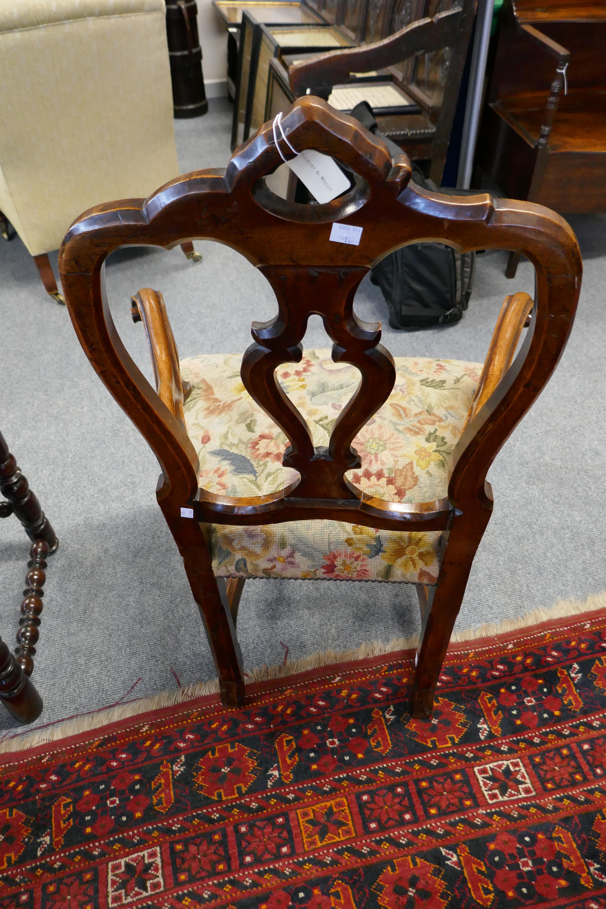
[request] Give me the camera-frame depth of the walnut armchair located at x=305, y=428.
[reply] Approx. 1.22 m.
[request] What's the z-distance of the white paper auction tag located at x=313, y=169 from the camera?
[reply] Approx. 0.97 m.
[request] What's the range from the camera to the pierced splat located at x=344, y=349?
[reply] Approx. 1.10 m.
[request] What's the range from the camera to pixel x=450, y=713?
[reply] Approx. 1.78 m.
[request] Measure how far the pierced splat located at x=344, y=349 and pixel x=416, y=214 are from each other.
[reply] Approx. 0.21 m.
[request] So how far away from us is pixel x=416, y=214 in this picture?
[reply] Approx. 0.97 m.
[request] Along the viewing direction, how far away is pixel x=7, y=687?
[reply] Approx. 1.67 m.
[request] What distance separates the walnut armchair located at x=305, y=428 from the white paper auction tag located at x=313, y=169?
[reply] Approx. 0.38 m.
